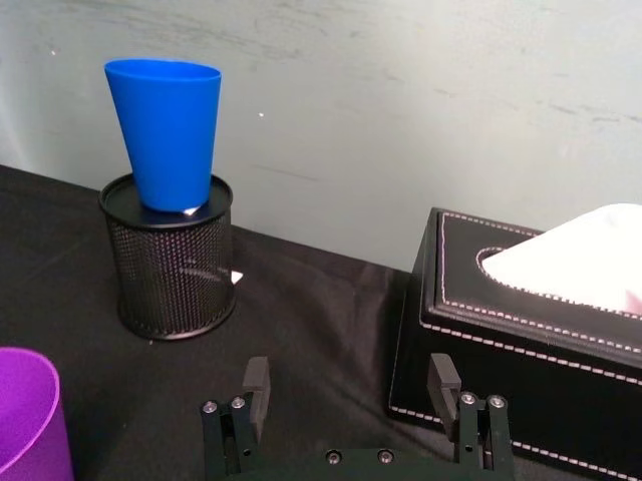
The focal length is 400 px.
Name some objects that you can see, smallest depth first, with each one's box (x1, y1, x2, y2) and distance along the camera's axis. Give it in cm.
1. purple cup: [0, 348, 73, 481]; 17.8 cm
2. black leather tissue box: [388, 209, 642, 481]; 20.0 cm
3. blue plastic cup: [104, 58, 222, 212]; 20.9 cm
4. white tissue: [482, 204, 642, 315]; 22.1 cm
5. black mesh pen holder: [99, 174, 235, 340]; 25.0 cm

